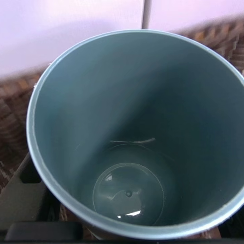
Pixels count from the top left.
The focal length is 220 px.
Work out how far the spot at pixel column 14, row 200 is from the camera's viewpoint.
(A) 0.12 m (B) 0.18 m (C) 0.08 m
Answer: (C) 0.08 m
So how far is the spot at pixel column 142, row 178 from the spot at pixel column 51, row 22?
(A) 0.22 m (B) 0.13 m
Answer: (B) 0.13 m
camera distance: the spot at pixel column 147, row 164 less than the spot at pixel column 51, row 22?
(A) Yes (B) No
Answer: (B) No
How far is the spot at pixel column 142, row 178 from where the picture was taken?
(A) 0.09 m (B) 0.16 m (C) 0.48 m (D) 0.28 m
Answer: (B) 0.16 m
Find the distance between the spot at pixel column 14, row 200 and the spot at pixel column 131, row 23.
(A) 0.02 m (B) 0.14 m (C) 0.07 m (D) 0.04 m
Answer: (B) 0.14 m
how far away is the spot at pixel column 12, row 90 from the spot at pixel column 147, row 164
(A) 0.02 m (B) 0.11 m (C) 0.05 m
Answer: (B) 0.11 m
